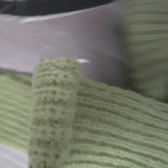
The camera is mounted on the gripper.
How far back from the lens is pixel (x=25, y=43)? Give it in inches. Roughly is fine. ~7 in.
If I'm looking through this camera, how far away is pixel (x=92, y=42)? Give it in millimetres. ~186 mm.
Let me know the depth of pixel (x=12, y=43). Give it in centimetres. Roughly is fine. ~18 cm.
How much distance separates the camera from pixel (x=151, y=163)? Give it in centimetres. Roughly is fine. ~14 cm.
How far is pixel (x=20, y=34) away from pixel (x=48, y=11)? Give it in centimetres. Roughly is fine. ~5 cm.
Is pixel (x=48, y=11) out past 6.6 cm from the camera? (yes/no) Yes.
